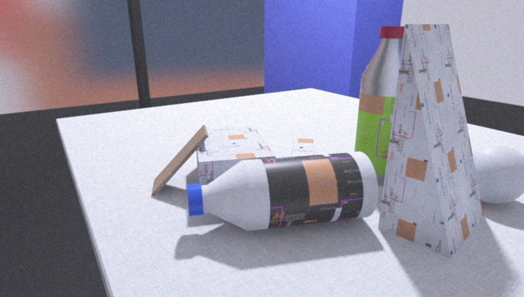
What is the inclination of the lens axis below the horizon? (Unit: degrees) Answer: approximately 20 deg
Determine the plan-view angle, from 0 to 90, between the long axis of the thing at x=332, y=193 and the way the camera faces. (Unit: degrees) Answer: approximately 78 deg
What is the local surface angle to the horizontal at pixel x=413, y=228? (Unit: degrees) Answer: approximately 90 deg
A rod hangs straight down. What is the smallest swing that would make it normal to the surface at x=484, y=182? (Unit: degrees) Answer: approximately 88 deg
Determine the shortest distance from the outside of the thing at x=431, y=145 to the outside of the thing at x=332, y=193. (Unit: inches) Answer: approximately 0.2 in
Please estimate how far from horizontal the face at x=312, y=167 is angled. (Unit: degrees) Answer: approximately 26 deg
